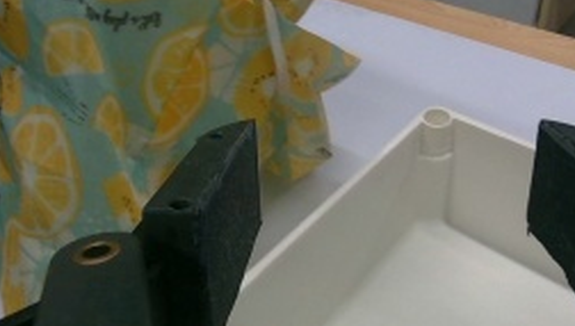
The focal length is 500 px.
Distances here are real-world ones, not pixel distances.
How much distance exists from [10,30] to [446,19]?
0.468 meters

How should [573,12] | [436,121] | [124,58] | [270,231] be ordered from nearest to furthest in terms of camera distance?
[124,58] → [436,121] → [270,231] → [573,12]

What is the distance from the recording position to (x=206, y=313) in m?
0.077

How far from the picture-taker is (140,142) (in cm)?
21.5

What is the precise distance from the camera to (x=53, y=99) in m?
0.204

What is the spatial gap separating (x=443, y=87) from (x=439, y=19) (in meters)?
0.159

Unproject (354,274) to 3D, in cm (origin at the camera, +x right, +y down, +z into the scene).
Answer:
(3.9, 6.3, 28.5)

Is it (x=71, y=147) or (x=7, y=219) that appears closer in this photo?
(x=71, y=147)

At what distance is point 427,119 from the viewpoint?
28.5 centimetres

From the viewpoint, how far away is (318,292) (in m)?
0.263

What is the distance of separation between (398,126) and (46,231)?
0.268 m

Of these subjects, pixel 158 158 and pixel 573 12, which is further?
pixel 573 12

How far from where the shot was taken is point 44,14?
0.614 ft

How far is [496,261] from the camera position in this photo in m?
0.294

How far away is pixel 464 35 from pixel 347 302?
35.8cm

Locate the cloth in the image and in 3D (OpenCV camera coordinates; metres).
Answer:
[42, 21], at (-0.088, -0.052, 0.188)

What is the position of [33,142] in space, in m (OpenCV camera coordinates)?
(-0.099, -0.009, 0.209)

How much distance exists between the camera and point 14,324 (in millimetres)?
69
